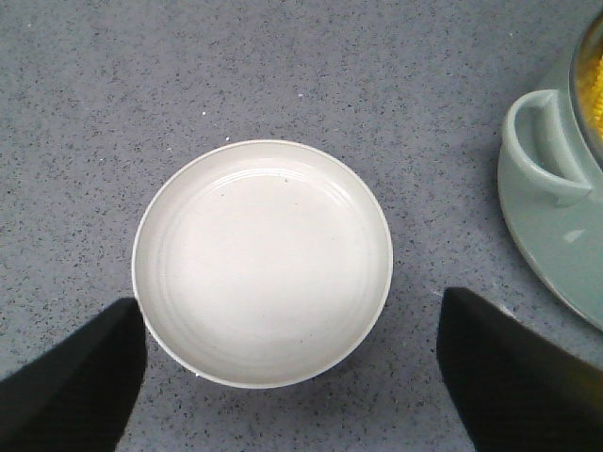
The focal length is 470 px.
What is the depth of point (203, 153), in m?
0.42
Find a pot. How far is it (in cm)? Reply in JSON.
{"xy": [551, 151], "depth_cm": 29.0}
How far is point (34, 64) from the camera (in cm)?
47.6
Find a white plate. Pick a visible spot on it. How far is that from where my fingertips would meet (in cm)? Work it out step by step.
Where the fingertips would meet: pixel (289, 324), depth ≈ 12.0 cm
White plate: pixel (262, 254), depth ≈ 37.2 cm
Ahead = object depth - fingertip depth = 37.2 - 12.0 = 25.2 cm
Right of the fingertips ≈ -2.1 cm
Down from the fingertips ≈ 0.7 cm
Straight-line distance = √(ahead² + right² + down²) = √(25.2² + (-2.1)² + 0.7²) = 25.3 cm
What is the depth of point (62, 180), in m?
0.42
